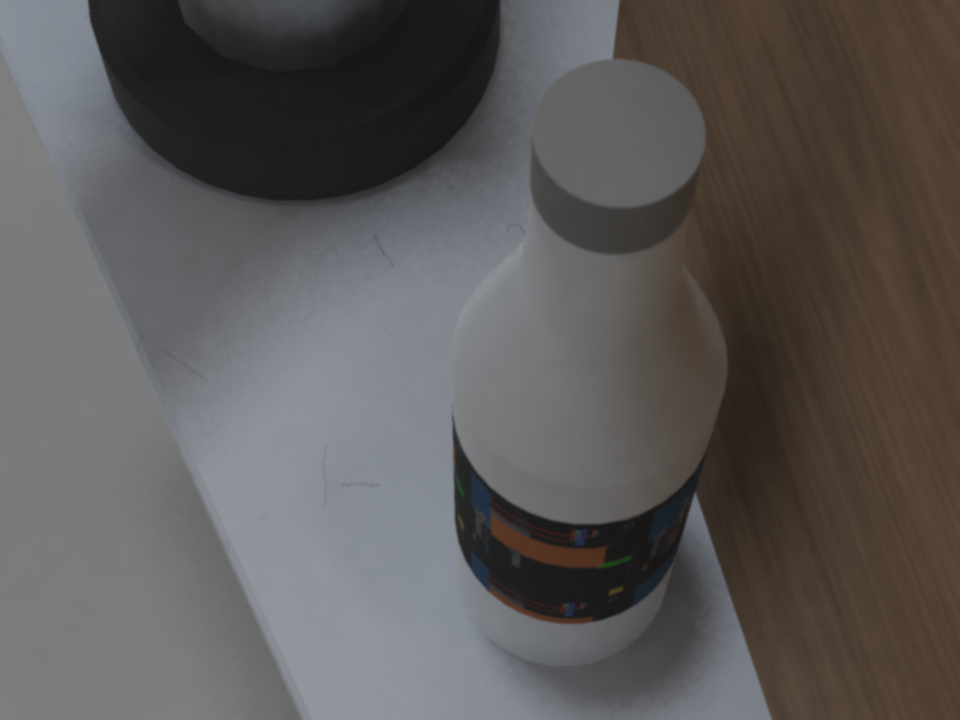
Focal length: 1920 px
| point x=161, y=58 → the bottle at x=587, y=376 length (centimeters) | 24.2 |
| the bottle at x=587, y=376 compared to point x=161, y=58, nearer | bottle at x=587, y=376 |
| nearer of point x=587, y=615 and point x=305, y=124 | point x=587, y=615 |
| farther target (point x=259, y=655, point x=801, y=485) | point x=259, y=655 |
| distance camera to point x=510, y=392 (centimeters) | 39.3 |
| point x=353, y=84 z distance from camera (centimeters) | 56.6 |
